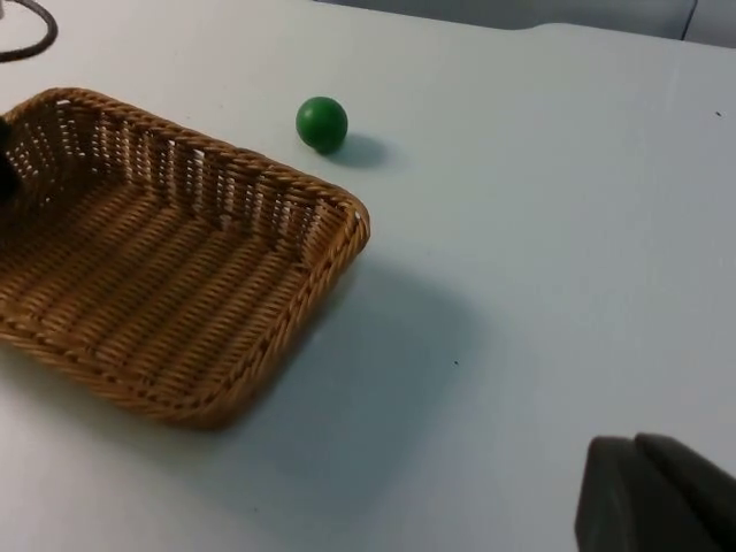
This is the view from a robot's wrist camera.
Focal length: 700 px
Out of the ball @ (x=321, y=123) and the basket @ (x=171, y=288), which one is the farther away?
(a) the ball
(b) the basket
a
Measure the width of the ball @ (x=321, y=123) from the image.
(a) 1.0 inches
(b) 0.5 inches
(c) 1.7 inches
c
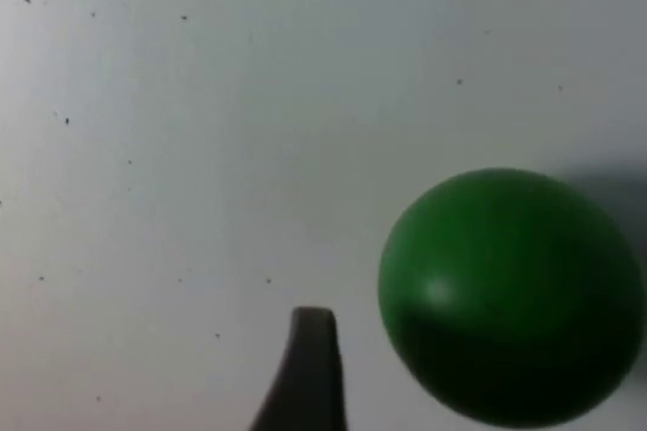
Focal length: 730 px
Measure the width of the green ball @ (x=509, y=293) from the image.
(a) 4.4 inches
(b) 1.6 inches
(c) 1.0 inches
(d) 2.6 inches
b
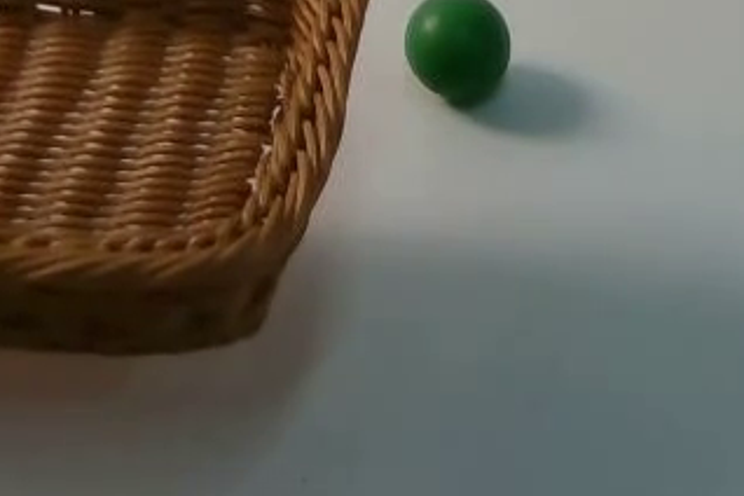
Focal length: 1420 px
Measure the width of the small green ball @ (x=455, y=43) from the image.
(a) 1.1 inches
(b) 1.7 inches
b
